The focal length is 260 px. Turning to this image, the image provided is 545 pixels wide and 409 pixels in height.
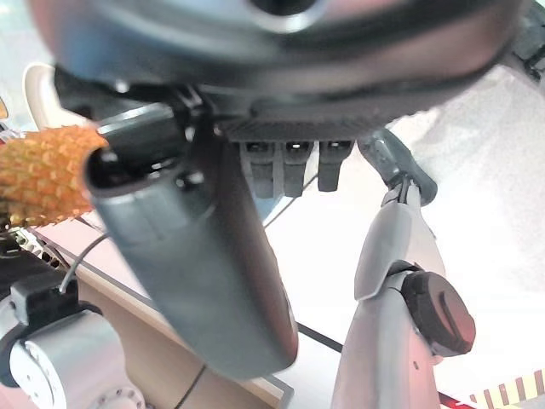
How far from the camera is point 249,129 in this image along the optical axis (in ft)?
0.206

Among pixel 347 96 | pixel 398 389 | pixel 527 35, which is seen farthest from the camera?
pixel 527 35

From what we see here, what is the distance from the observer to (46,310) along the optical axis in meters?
0.195

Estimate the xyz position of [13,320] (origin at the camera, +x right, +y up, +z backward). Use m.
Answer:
(-0.194, -0.081, -0.189)

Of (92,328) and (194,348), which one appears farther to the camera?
(92,328)

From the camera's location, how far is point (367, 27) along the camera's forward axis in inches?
1.49

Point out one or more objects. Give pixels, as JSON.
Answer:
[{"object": "pineapple", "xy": [43, 174]}]

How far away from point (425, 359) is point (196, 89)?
0.258 metres

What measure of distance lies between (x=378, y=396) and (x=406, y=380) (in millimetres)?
26

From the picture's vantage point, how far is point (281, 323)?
0.070 metres

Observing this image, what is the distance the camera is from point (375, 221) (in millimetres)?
372

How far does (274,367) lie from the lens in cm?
7.4

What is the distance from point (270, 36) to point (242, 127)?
25 millimetres

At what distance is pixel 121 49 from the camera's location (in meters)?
0.040

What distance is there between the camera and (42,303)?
19.2cm

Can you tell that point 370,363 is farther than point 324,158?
Yes

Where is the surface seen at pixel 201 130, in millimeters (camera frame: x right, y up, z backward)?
(-15, 17, -53)

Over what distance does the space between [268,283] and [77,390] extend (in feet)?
0.692
